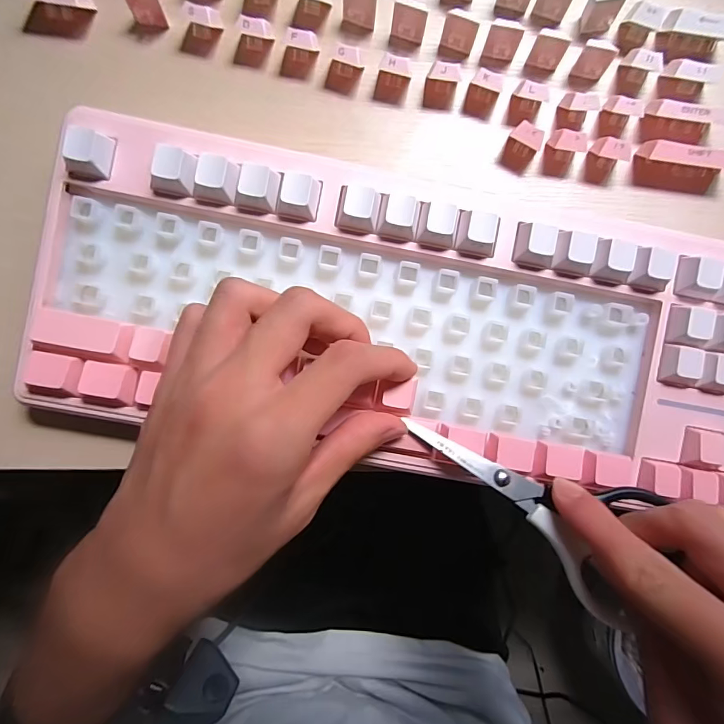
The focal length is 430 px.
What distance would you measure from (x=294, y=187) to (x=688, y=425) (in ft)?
0.710

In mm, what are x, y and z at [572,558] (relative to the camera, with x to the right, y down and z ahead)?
(90, 83, 177)

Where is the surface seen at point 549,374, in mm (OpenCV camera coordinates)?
(93, 6, 209)

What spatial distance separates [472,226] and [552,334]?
67 millimetres

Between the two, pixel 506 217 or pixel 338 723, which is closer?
pixel 506 217

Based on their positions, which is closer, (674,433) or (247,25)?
(674,433)

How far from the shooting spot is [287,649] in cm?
35.5

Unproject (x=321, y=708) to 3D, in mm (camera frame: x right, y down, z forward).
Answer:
(-31, 274, 335)

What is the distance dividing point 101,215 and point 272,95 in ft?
0.356

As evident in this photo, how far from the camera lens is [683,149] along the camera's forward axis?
22.1 centimetres

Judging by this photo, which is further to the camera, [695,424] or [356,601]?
[356,601]

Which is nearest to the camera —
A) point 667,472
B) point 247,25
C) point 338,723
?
point 667,472

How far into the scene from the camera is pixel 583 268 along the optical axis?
0.645 ft

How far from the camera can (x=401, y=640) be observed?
1.200ft

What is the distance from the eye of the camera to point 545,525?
18.0cm

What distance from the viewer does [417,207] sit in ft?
0.634

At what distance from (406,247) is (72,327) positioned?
0.501ft

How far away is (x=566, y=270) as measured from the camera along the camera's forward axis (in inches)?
7.82

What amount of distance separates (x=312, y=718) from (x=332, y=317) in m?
0.333

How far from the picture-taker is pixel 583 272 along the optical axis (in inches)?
7.81

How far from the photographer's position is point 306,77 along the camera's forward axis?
23.9cm

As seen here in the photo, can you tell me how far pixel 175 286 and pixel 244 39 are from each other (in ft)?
0.468

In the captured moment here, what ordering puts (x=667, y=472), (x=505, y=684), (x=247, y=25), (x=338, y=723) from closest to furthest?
1. (x=667, y=472)
2. (x=247, y=25)
3. (x=338, y=723)
4. (x=505, y=684)
